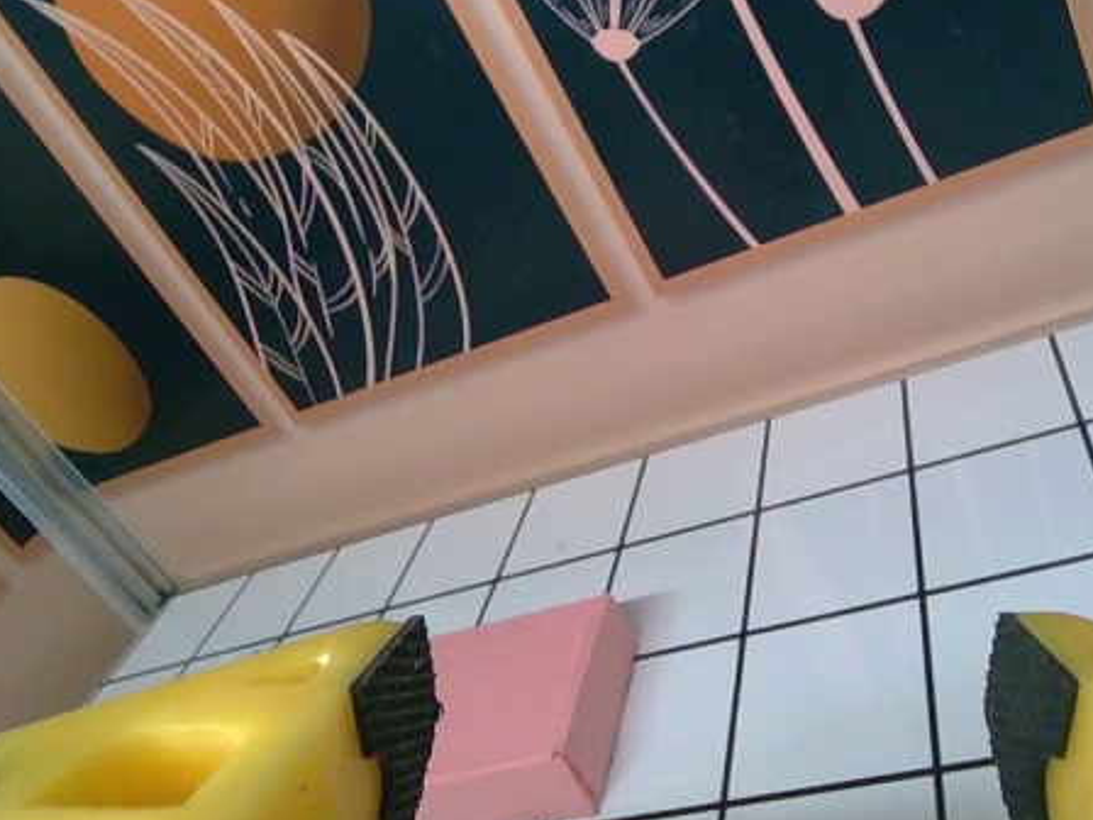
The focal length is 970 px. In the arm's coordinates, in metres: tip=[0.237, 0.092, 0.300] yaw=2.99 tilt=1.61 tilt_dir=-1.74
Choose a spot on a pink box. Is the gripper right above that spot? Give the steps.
Pink box: pixel (533, 686)
Going straight down, the gripper lands: below the picture
Error right in the picture ≈ -0.211 m
Error up in the picture ≈ 0.303 m
Picture right, in the arm's axes = (cos(yaw), sin(yaw)) = (cos(2.99), sin(2.99)) = (-0.989, 0.151)
Picture up, in the arm's axes = (-sin(yaw), cos(yaw)) = (-0.151, -0.989)
Move = error right * picture right + error up * picture up = -0.211 * (-0.989, 0.151) + 0.303 * (-0.151, -0.989) = (0.163, -0.332) m
Target = tip + move = (0.237, 0.092) + (0.163, -0.332) = (0.400, -0.240) m
Distance to move = sqrt(0.163^2 + (-0.332)^2) = 0.370 m
Lined up (within 0.02 m)? 0.370 >= 0.02, so no
